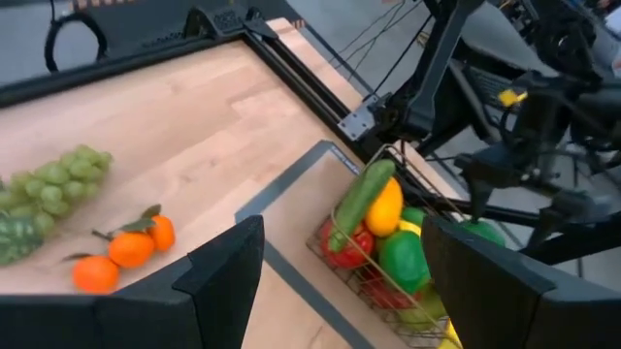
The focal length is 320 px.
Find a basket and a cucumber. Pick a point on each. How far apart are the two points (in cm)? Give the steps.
Basket: pixel (408, 314), depth: about 47.1 cm
Cucumber: pixel (367, 187), depth: about 45.3 cm
Offset in the image plane: about 20.3 cm
Depth offset = 47.1 - 45.3 = 1.8 cm
Straight-line distance = sqrt(offset in the image plane^2 + depth offset^2) = sqrt(20.3^2 + 1.8^2) = 20.4 cm
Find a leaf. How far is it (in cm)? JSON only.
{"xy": [153, 209], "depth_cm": 37.8}
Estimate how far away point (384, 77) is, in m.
2.642
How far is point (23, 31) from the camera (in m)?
1.320
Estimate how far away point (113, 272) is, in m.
0.328
